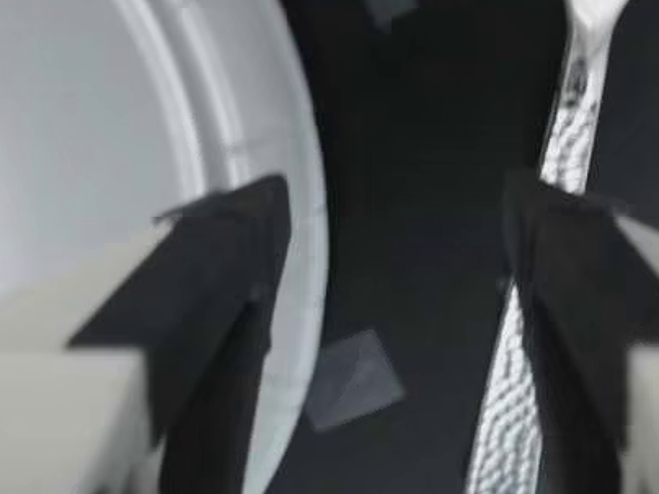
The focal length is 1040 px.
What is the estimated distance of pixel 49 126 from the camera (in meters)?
0.217

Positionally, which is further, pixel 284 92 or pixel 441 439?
pixel 441 439

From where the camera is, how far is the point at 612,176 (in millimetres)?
211

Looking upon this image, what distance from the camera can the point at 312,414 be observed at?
0.781 ft

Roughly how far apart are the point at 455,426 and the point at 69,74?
0.372 ft

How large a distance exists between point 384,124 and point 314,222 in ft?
0.081

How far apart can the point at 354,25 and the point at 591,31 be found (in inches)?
1.83

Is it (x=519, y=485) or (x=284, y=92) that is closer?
(x=284, y=92)

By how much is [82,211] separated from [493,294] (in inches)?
3.51

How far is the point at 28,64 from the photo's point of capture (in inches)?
8.34

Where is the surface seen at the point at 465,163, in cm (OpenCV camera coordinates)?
(2.8, -1.7, 21.3)

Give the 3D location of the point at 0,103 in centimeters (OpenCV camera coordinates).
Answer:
(-6.7, -2.9, 21.6)

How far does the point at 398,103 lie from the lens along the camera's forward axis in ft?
0.688

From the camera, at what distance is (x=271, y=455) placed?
0.767 ft

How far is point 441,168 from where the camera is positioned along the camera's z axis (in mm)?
214

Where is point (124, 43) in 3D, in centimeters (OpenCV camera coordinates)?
(-4.1, -4.1, 20.8)

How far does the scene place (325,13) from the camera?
205mm

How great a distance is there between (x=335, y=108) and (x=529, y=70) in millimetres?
40

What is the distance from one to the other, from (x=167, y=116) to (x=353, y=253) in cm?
4.8

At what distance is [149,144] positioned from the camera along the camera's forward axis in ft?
0.706
